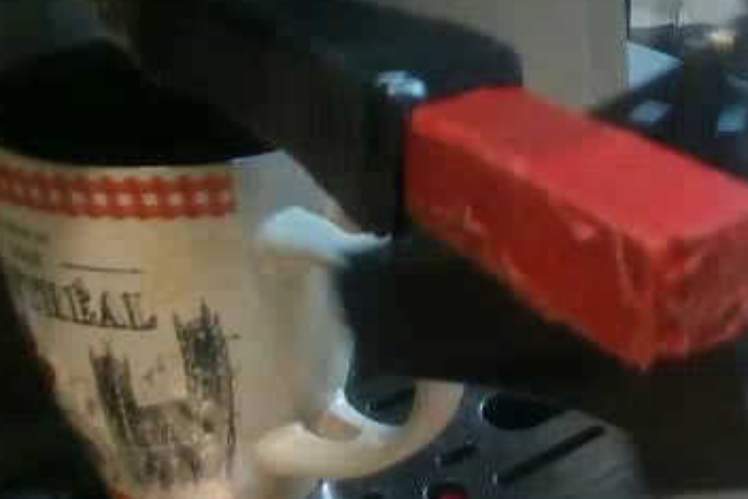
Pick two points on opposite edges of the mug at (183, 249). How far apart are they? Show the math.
Real size ≈ 11.4 cm
Edge pixels: (81, 50), (309, 494)
Size in pixels = √((309 − 81)² + (494 − 50)²) = 499 px
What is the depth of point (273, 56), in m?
0.185
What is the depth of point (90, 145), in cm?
27.0
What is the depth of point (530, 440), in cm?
34.1
